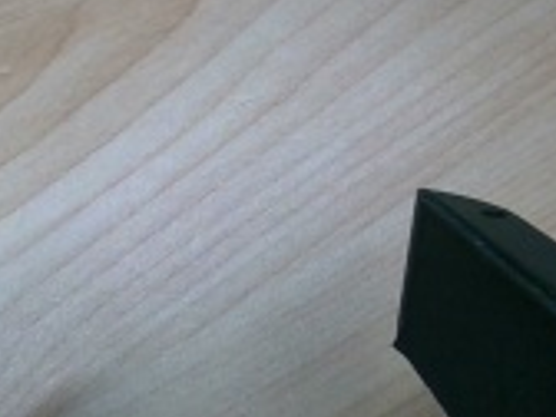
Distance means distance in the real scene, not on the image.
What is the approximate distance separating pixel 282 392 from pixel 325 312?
0.054 feet

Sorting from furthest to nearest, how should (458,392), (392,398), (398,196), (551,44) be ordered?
1. (551,44)
2. (398,196)
3. (392,398)
4. (458,392)

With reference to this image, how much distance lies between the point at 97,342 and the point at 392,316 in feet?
0.17

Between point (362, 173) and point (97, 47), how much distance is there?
6.4cm

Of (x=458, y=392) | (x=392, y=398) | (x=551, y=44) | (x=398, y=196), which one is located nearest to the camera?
(x=458, y=392)

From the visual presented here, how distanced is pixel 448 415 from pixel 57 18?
116mm

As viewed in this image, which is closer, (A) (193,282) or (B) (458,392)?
(B) (458,392)

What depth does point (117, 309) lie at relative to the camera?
122 mm

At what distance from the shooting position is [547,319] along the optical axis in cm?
7.9

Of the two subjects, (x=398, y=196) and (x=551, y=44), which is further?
(x=551, y=44)

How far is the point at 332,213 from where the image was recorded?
5.42 inches

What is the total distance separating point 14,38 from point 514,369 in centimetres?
12.4

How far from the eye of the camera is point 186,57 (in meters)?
0.16

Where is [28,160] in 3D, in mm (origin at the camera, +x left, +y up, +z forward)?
(50, 10, 138)

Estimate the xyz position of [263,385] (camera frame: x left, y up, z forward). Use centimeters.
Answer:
(0.3, -2.9, 11.8)

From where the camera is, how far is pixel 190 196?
137 millimetres

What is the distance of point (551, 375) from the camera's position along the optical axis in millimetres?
78

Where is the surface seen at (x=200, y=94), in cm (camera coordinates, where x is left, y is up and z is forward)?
(1.7, 2.4, 15.1)

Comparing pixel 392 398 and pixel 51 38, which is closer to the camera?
pixel 392 398

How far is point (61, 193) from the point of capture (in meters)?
0.13

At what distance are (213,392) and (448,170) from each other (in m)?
0.06

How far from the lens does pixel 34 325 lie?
11.9 centimetres

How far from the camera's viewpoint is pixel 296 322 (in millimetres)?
125
